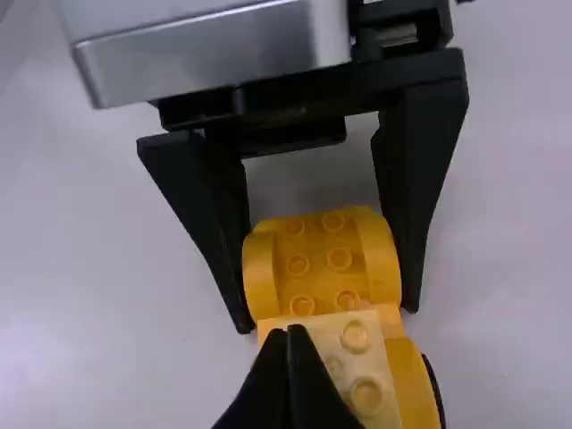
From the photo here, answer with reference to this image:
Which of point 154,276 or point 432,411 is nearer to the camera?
point 432,411

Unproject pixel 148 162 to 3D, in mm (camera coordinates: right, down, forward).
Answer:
(-43, -17, 108)

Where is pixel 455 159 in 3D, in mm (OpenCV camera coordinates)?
(80, -28, 167)

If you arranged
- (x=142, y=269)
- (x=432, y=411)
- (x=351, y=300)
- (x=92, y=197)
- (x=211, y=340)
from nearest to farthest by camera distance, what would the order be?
(x=432, y=411)
(x=351, y=300)
(x=211, y=340)
(x=142, y=269)
(x=92, y=197)

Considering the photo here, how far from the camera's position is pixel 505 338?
0.421 ft

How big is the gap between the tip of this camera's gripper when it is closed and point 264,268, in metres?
0.03

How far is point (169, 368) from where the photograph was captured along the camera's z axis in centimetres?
14.3

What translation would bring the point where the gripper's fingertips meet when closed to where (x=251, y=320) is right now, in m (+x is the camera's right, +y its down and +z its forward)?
(-0.015, 0.006, 0.045)

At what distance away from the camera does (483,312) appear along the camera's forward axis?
134 mm

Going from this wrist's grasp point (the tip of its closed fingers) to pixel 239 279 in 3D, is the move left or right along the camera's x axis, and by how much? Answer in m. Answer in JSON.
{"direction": "left", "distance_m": 0.018}

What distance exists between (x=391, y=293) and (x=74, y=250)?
0.15 metres

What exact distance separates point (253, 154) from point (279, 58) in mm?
88

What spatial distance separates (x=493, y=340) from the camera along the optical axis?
0.13m

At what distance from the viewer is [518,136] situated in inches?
6.58

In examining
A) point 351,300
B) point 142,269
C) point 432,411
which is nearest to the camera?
point 432,411

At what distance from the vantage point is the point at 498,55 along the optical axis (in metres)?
0.19

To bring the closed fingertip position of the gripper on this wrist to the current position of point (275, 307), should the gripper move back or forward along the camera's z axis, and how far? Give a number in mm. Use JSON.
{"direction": "forward", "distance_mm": 28}

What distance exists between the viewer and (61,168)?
0.675ft

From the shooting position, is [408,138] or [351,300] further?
[351,300]

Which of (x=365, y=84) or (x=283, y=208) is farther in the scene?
(x=283, y=208)

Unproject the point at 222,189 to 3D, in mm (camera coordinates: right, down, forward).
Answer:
(-23, -10, 124)

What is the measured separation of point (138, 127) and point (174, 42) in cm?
16.6

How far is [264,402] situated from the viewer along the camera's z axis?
0.06 metres

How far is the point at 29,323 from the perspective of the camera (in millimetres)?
162

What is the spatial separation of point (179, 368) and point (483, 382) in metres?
0.12

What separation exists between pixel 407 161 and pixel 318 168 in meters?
0.07

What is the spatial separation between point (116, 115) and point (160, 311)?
134mm
